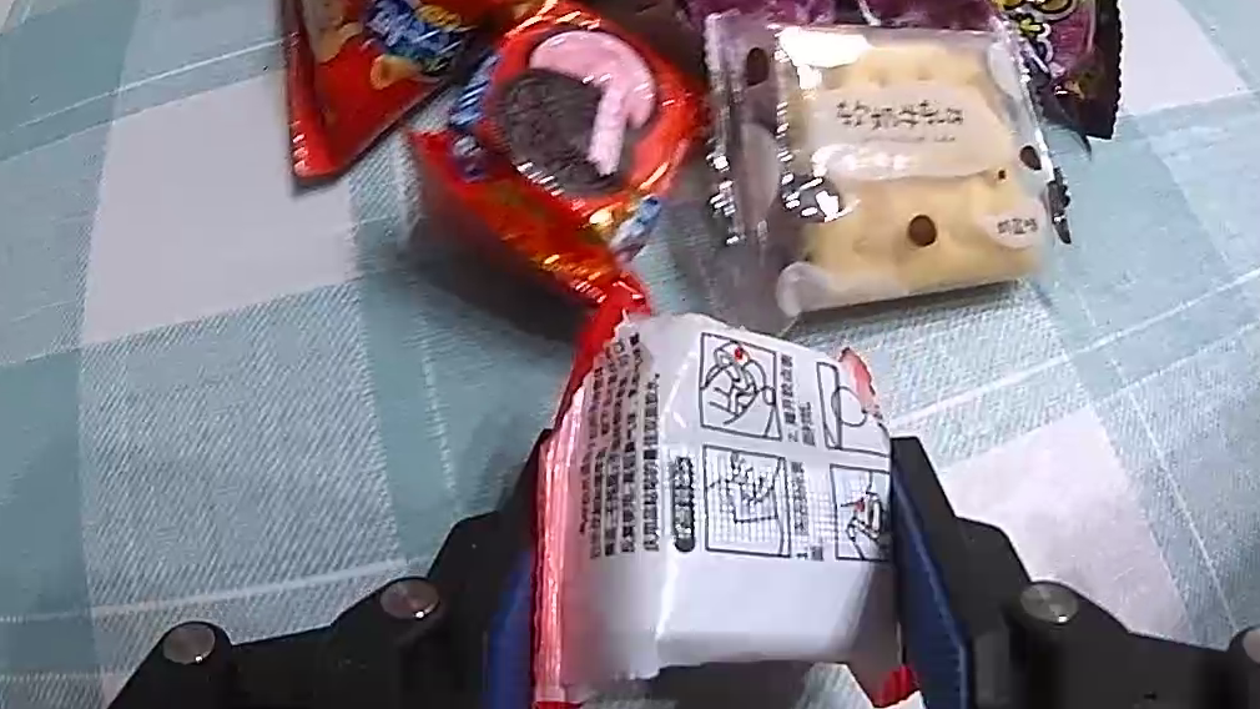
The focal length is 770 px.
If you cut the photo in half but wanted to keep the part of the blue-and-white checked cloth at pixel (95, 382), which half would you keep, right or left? left
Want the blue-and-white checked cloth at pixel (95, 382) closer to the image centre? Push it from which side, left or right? left
